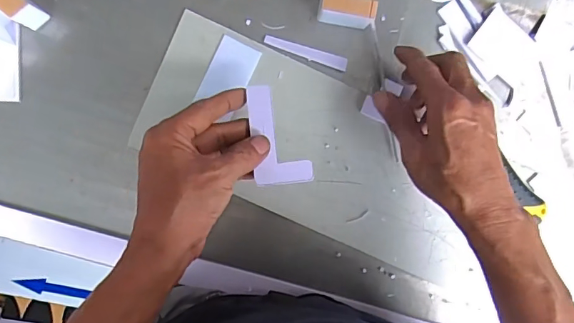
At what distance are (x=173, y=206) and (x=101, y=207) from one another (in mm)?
164

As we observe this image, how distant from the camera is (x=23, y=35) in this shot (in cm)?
42.1

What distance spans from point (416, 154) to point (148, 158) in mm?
197

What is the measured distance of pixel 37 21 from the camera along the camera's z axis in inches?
16.31

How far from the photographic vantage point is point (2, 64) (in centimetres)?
41.7

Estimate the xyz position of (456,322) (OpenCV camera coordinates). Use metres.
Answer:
(0.166, 0.158, 0.450)

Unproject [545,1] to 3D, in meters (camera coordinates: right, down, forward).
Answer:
(0.246, -0.152, 0.437)

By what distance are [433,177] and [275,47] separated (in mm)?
191

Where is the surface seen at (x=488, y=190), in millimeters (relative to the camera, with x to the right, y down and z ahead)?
(142, 20, 325)

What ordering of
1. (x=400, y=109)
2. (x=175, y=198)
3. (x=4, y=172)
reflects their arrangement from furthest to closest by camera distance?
(x=4, y=172) > (x=400, y=109) > (x=175, y=198)

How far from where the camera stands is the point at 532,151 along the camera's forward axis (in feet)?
1.460

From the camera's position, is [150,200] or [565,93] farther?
[565,93]

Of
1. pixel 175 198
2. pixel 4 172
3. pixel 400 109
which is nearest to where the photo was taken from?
pixel 175 198

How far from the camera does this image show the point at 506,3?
43.6cm

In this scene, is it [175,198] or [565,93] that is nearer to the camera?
[175,198]

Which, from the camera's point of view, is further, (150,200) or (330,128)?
(330,128)

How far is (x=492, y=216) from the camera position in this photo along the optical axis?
31.9 centimetres

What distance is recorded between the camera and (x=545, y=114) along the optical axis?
17.46 inches

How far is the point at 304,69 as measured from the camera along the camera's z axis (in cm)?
43.2

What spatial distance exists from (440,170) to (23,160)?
0.369 meters

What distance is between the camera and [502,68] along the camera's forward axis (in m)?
0.437

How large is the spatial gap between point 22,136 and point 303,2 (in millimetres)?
290

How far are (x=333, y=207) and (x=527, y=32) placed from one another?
0.248m
